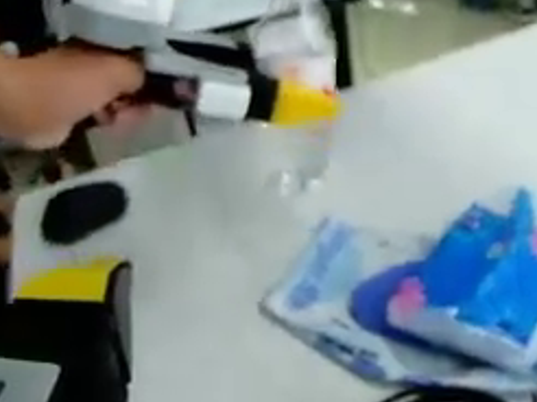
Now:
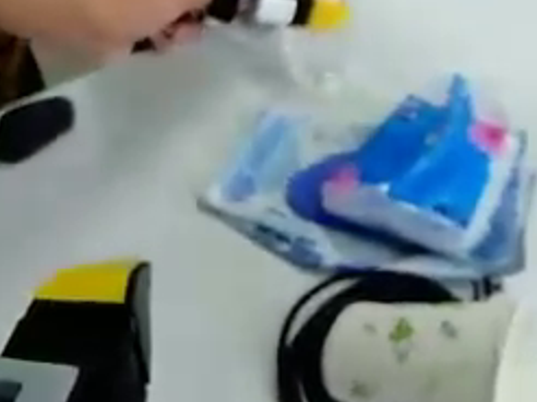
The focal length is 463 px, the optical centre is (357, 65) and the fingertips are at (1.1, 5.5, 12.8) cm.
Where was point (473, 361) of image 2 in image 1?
out of view
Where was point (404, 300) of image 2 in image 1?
out of view
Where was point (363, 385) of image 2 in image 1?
out of view
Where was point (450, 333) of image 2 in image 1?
out of view
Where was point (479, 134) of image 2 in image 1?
out of view
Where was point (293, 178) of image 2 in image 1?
[357, 288]
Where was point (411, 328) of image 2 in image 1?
out of view
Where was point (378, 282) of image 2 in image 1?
[442, 398]
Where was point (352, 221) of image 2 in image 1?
[417, 336]
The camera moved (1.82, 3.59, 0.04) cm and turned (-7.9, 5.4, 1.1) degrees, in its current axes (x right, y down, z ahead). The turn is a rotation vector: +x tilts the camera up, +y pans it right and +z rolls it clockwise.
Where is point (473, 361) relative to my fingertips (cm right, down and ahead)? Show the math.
Same point in image 1: out of view, so can't triangulate
Estimated depth ≈ 13.3 cm
Right of the camera ≈ 4.0 cm
Down from the camera ≈ 10.2 cm
Offset = (right, down, depth) - fingertips = (4.0, 10.2, 13.3) - (1.1, 5.5, 12.8) = (2.9, 4.7, 0.5) cm
Would closing now pinch that exact spot? no
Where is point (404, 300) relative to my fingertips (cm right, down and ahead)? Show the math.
Same point in image 1: out of view, so can't triangulate
Estimated depth ≈ 22.5 cm
Right of the camera ≈ 2.6 cm
Down from the camera ≈ 12.6 cm
Offset = (right, down, depth) - fingertips = (2.6, 12.6, 22.5) - (1.1, 5.5, 12.8) = (1.5, 7.1, 9.7) cm
Would closing now pinch that exact spot? no
